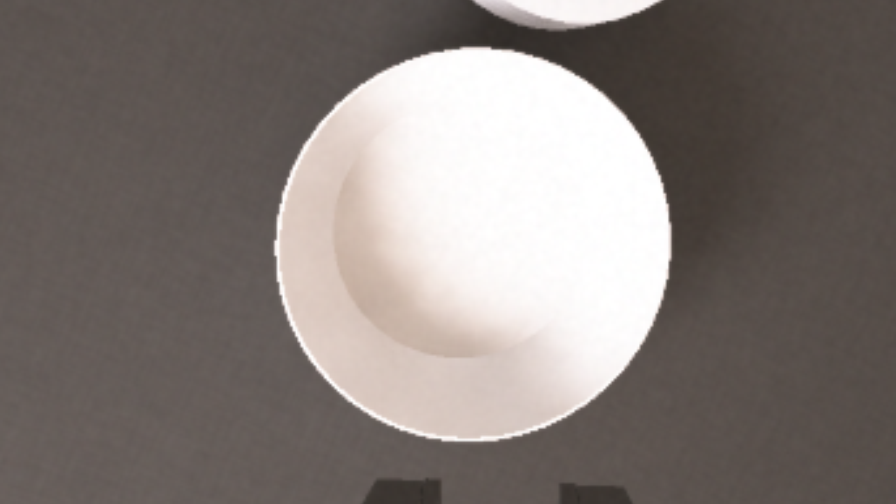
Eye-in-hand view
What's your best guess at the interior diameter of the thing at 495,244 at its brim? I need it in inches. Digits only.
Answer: 5.6
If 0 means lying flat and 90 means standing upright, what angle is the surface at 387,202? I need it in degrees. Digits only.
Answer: 0
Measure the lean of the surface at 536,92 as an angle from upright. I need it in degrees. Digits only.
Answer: 26
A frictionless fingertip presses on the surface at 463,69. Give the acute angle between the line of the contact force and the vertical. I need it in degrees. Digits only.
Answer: 70
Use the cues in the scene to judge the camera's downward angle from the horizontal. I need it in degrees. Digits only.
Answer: 79
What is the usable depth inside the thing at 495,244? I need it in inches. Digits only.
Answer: 1.9
